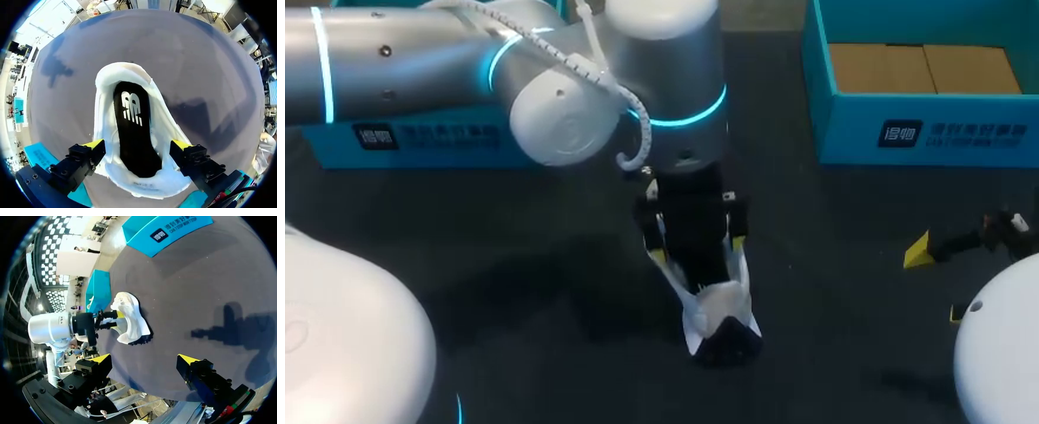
**The shoe at (130,320) closer than 30 inches to the lens? Format: JSON**
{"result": true}

**Which is nearer to the camera, would you say: the spot at pixel (78,270) or the spot at pixel (111,262)? Format: JSON**
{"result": "spot at pixel (111,262)"}

**The spot at pixel (79,308) and the spot at pixel (171,286): which is further from the camera? Format: JSON**
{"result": "spot at pixel (79,308)"}

**Of the two, the spot at pixel (159,373) and the spot at pixel (87,307), which is closest to the camera? Format: JSON**
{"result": "spot at pixel (159,373)"}

